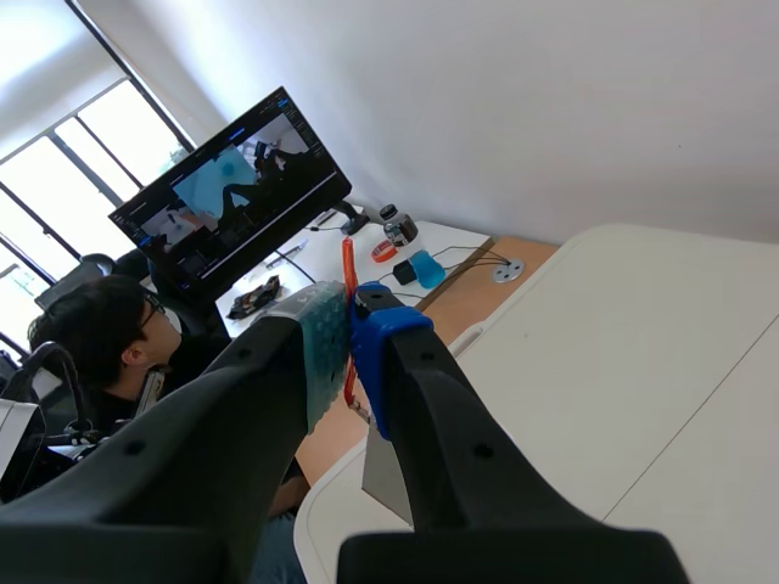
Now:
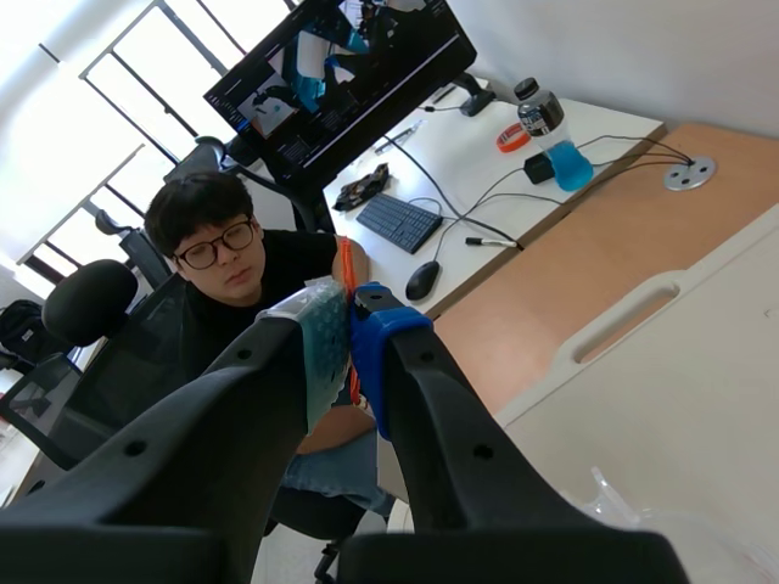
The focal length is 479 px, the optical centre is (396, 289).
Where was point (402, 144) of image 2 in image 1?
[292, 258]
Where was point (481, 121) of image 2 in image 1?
[358, 238]
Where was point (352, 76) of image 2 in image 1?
[247, 201]
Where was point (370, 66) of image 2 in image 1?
[263, 194]
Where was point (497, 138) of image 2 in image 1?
[371, 251]
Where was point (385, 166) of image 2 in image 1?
[276, 277]
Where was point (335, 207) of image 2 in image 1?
[229, 316]
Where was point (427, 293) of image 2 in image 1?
hidden
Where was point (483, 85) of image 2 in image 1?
[359, 211]
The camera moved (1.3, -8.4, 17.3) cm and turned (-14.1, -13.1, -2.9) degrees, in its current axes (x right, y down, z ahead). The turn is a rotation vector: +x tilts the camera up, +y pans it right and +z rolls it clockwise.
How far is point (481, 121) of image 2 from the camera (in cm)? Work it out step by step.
In image 1: (358, 238)
Lens distortion: small
Corrected for the turn = (358, 238) rotated by (14.1, 13.1, 2.9) degrees = (476, 112)
Shift in y = 112 - 121 = -9 px, too small to triangulate
Depth ≈ 140.3 cm
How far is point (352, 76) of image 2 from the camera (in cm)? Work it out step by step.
In image 1: (247, 201)
Lens distortion: small
Corrected for the turn = (247, 201) rotated by (14.1, 13.1, 2.9) degrees = (362, 72)
Shift in x = 362 - 352 = 10 px
Pixels from centre = 362 - 396 = -34 px
Depth = (focal length · move right - pixels from centre · move ahead) / shift = (479 · 1.3 - (-34) · 17.3) / 10 = (622.7 - (-588.2)) / 10 = 1210.9 / 10 = 121.1 cm
